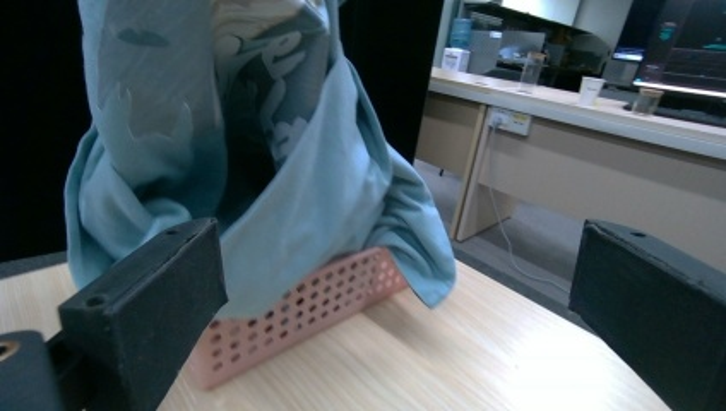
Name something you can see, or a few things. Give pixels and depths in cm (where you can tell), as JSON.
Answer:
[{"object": "garment", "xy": [283, 161]}, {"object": "pink basket", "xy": [300, 312], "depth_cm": 33.5}]

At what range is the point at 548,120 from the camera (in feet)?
4.76

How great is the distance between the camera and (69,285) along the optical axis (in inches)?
15.52

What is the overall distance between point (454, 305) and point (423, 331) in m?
0.06

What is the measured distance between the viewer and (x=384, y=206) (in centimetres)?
35.8

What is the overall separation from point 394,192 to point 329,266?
9.2 centimetres

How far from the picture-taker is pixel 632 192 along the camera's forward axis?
4.292ft

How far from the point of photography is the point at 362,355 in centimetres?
34.8

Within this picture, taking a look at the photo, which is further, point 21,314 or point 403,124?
point 403,124

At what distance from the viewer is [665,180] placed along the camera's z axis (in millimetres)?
1235

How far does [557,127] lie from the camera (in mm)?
1433

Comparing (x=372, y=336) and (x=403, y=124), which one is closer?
(x=372, y=336)

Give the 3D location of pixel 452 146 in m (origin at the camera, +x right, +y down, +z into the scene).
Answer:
(0.435, -0.284, 1.789)

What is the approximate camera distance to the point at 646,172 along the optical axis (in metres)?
1.27

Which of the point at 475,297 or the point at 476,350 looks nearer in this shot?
the point at 476,350

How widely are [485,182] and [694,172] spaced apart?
2.403 ft

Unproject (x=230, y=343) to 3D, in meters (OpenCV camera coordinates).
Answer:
(-0.103, 0.108, 0.291)

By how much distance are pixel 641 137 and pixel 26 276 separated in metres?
1.57
